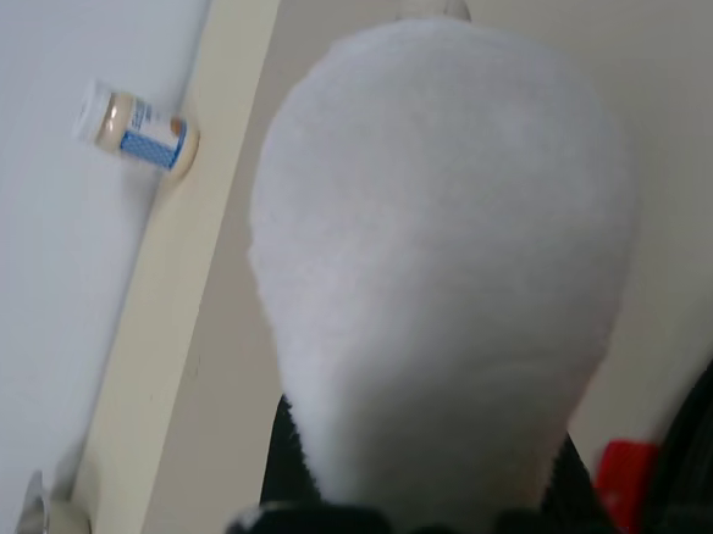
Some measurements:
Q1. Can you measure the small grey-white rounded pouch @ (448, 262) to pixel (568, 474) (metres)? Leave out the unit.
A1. 0.041

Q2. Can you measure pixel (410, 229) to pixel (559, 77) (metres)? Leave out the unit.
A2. 0.034

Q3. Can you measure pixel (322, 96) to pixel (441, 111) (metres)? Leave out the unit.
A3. 0.018

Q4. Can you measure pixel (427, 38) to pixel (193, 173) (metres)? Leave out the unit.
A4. 0.426

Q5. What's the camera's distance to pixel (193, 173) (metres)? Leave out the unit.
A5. 0.459

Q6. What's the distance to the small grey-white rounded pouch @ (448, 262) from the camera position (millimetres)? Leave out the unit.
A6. 66

